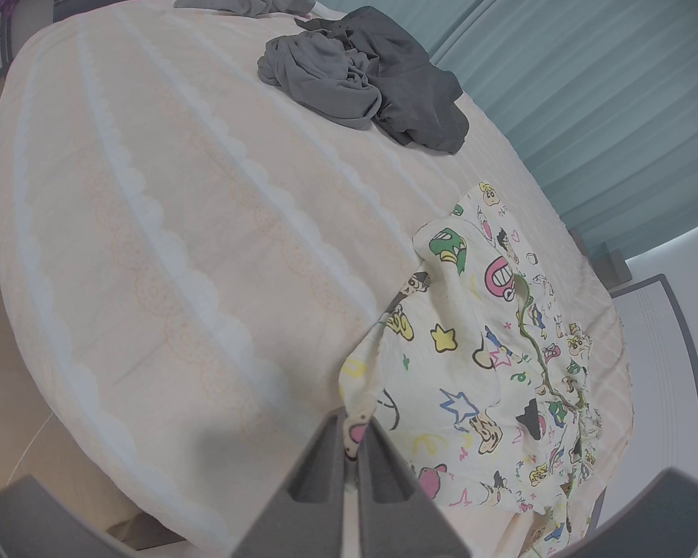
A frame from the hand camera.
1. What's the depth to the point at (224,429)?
Approximately 8.7 cm.
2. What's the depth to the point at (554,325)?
Approximately 30.5 cm.
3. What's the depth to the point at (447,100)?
Approximately 28.7 cm.
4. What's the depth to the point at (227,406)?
Approximately 9.3 cm.
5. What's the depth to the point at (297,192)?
Approximately 16.1 cm.
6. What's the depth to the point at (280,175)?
Approximately 16.1 cm.
